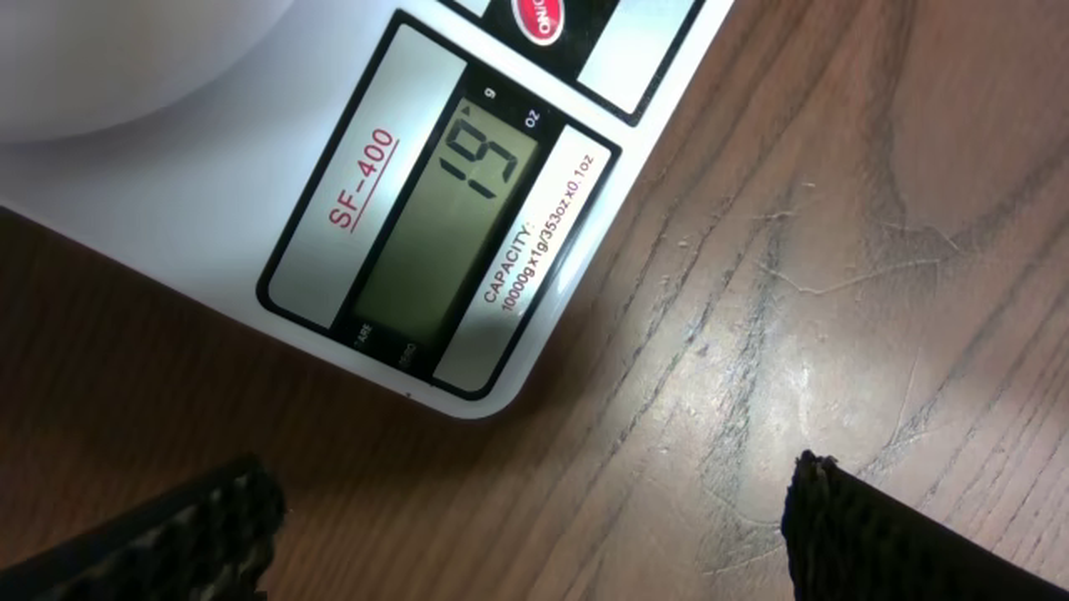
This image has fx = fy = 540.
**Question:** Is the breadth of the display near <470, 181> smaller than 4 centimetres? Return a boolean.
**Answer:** true

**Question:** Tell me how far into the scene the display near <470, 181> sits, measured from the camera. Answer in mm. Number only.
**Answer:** 120

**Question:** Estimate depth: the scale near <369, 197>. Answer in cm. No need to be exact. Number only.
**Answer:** 12

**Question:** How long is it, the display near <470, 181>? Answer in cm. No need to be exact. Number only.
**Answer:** 5

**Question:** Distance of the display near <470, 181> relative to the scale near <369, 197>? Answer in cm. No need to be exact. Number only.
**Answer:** 2

